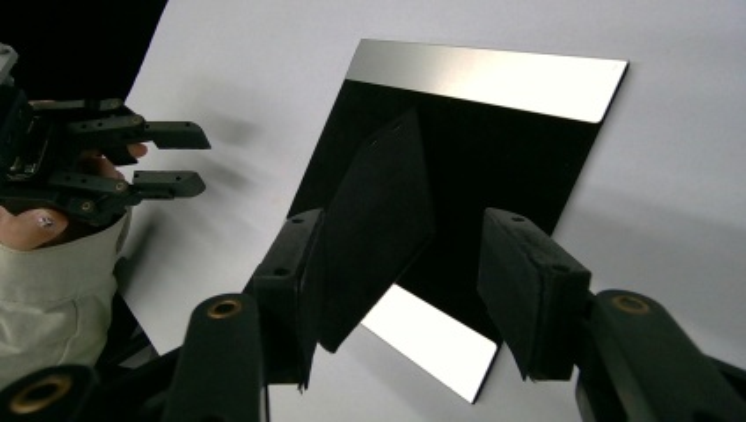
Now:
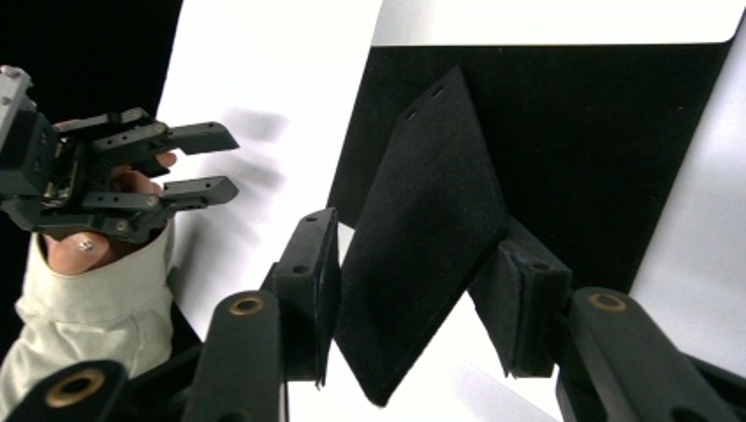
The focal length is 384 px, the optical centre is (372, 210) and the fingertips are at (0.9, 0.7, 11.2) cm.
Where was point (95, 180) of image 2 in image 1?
[64, 160]
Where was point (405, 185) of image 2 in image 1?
[362, 198]
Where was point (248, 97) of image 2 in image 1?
[225, 103]
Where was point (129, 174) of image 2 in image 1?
[94, 160]
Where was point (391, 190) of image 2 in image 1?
[350, 201]
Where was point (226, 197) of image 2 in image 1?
[193, 192]
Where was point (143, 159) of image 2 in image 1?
[114, 146]
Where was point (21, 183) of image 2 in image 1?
out of view
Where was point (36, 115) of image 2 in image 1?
[17, 91]
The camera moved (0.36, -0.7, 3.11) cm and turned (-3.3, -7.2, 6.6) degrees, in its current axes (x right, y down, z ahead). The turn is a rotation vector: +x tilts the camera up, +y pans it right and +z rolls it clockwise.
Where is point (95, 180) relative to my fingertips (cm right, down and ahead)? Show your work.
Same point in image 1: (64, 160)
Lens distortion: small
Without the rotation = (64, 160) rotated by (3.3, 7.2, -6.6) degrees = (130, 173)
Disparity in x = 130 - 95 = 35 px
Pixels from centre = 130 - 372 = -242 px
Depth = (focal length * move right - pixels from centre * move ahead) / disparity = (384 * 0.36 - (-242) * 3.11) / 35 = (138.24 - (-752.62)) / 35 = 890.86 / 35 = 25.5 cm
Right of the camera ≈ -18.6 cm
Down from the camera ≈ -2.0 cm
From the fingertips = (right, down, depth) - fingertips = (-18.6, -2.0, 25.5) - (0.9, 0.7, 11.2) = (-19.5, -2.7, 14.3) cm
Between the fingers? no
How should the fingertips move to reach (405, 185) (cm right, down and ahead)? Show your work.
Same point in image 1: (362, 198)
Lens distortion: small
Without the rotation = (362, 198) rotated by (3.3, 7.2, -6.6) degrees = (408, 174)
Disparity in y = 174 - 185 = -11 px
Pixels from centre = 174 - 210 = -36 px
Depth = (focal length * move down - pixels from centre * move ahead) / disparity = (384 * (-0.7) - (-36) * 3.11) / (-11) = (-268.8 - (-111.96)) / (-11) = -156.84 / (-11) = 14.3 cm
Right of the camera = (x - centre x) * depth / focal length = (405 - 372) * 14.3 / 384 = 1.2 cm
Down from the camera = (y - centre y) * depth / focal length = (185 - 210) * 14.3 / 384 = -0.9 cm
From the fingertips = (right, down, depth) - fingertips = (1.2, -0.9, 14.3) - (0.9, 0.7, 11.2) = (0.3, -1.6, 3.1) cm
Between the fingers? no
